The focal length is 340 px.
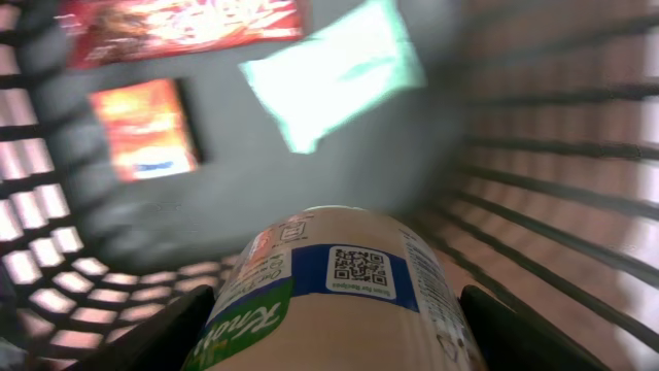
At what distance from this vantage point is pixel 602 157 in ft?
0.694

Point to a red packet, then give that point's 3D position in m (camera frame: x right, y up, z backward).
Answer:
(181,25), at (-0.116, 0.125, -0.257)

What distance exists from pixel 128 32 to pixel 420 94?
0.254 meters

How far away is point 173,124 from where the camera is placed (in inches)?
10.27

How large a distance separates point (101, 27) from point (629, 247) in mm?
385

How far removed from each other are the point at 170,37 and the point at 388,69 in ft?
0.590

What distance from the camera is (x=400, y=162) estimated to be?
0.336 m

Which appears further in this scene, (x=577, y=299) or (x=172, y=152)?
(x=172, y=152)

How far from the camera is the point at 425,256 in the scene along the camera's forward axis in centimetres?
8.9

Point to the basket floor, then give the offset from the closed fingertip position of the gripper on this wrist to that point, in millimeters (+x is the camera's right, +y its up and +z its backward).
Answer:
(237, 196), offset (-86, 24, -214)

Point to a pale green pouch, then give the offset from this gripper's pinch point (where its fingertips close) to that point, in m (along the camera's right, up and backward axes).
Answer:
(335, 71), offset (0.004, 0.132, -0.192)

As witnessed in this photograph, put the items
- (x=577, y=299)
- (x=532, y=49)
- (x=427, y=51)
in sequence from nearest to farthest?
(x=577, y=299), (x=532, y=49), (x=427, y=51)

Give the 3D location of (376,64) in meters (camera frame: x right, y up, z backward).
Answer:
(0.039, 0.106, -0.292)

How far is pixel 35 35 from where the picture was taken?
0.247m

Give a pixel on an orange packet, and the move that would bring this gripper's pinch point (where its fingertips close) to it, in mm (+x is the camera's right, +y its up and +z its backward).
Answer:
[144,130], offset (-143, 76, -160)

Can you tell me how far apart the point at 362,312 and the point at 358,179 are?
271mm

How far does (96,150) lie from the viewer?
27.6cm

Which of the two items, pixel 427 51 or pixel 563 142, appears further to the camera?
pixel 427 51

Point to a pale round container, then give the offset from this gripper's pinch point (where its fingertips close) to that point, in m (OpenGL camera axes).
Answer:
[330, 299], offset (0.001, 0.012, 0.031)

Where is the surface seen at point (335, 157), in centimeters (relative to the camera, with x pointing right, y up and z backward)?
(0.3, 2.8, -32.2)

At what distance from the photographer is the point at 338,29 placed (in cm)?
28.6

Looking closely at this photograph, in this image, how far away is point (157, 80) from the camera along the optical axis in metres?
0.251
